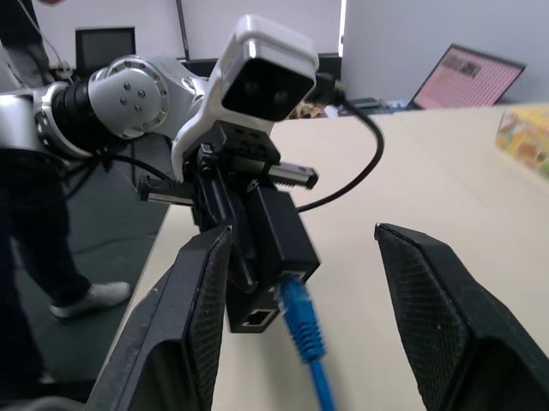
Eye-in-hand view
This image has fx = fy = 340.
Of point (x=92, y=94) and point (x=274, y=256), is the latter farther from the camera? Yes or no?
No.

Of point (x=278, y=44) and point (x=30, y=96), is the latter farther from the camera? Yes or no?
Yes.

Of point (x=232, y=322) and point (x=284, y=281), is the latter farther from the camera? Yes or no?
No.

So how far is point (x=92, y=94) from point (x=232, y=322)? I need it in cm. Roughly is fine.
21 cm.

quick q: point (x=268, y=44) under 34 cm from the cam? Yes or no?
Yes.

